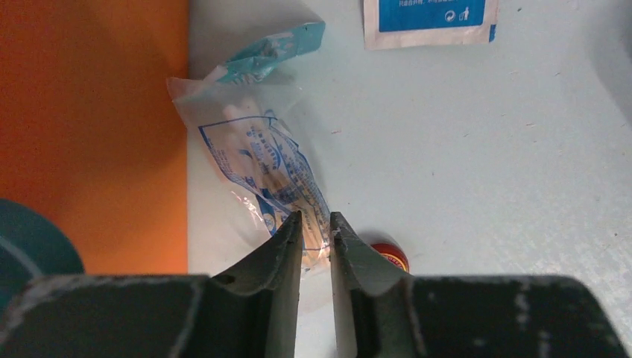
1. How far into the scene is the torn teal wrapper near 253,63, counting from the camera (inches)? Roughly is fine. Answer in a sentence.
The distance from the camera to the torn teal wrapper near 253,63 is 5 inches.
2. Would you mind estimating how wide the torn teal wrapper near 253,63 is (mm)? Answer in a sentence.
Edge to edge, the torn teal wrapper near 253,63 spans 13 millimeters.
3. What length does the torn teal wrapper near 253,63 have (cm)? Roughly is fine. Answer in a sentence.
The estimate for the length of the torn teal wrapper near 253,63 is 5 centimeters.
